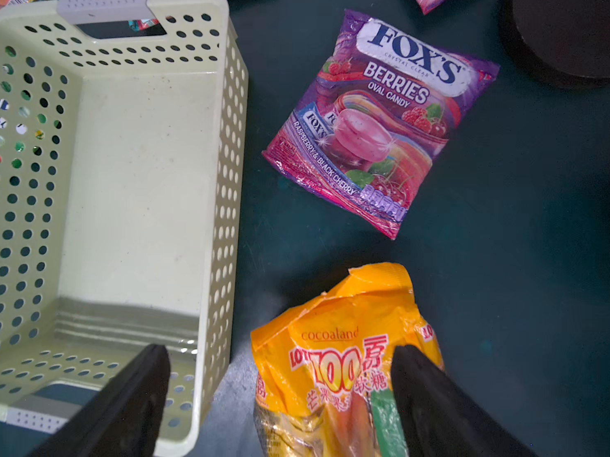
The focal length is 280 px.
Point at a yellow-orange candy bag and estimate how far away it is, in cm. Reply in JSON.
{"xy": [322, 351], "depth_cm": 19.7}
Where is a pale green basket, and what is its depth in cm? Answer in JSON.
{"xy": [94, 269], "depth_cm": 28.5}
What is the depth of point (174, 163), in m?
0.282
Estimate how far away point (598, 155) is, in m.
0.225
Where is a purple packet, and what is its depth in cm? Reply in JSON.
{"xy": [357, 144], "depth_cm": 23.8}
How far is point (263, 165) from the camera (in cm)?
27.3
